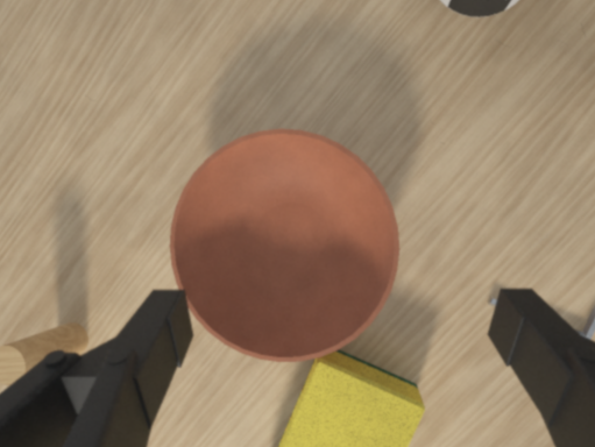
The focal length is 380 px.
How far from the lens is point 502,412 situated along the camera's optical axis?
9.76 inches

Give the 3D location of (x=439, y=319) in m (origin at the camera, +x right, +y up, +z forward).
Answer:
(0.099, -0.067, 0.255)

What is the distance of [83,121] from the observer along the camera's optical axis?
29.9cm

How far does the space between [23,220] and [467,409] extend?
0.36m

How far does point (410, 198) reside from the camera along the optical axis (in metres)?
0.26

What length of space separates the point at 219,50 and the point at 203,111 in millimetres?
44

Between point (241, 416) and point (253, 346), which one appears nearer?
point (253, 346)

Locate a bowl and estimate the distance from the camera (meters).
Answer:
(284,245), 0.269 meters

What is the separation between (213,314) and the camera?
24.7 centimetres

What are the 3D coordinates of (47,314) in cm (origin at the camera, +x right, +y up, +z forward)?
(-19.9, -7.3, 30.5)

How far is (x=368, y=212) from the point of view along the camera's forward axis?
0.792ft

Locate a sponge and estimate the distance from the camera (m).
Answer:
[341,442], 0.233 m

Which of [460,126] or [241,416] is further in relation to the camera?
[241,416]

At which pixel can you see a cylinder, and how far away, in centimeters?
(34, 349), 25.3 centimeters

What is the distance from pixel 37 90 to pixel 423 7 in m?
0.29

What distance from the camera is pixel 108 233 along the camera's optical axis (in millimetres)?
296

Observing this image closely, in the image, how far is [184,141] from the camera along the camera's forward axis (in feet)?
0.94

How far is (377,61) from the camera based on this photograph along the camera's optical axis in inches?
10.31

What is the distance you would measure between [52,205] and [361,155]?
0.792ft

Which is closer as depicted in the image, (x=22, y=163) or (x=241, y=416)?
(x=241, y=416)
